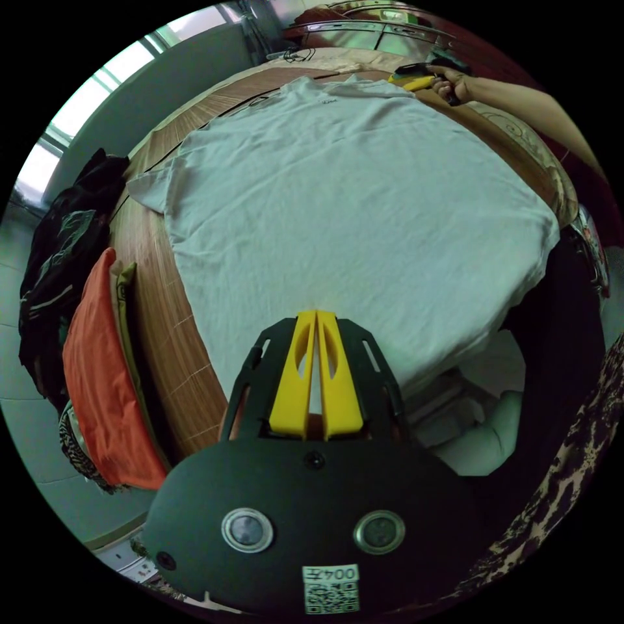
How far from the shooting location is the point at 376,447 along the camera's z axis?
0.048 metres

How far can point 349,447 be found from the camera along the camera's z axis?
49mm

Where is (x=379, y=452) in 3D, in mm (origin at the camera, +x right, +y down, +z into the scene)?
(21, 43, 47)

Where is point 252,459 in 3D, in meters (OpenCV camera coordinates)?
(-0.019, 0.044, 0.045)

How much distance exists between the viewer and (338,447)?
0.161 ft

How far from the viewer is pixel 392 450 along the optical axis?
4.7cm

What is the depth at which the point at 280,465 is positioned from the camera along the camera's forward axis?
44 mm

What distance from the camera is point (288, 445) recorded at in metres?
0.049

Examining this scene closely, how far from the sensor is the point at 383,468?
4.2 centimetres

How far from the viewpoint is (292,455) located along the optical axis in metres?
0.046

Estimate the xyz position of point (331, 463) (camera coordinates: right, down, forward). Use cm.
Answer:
(0.5, 4.4, 4.5)

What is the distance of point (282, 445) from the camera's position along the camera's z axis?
0.162ft
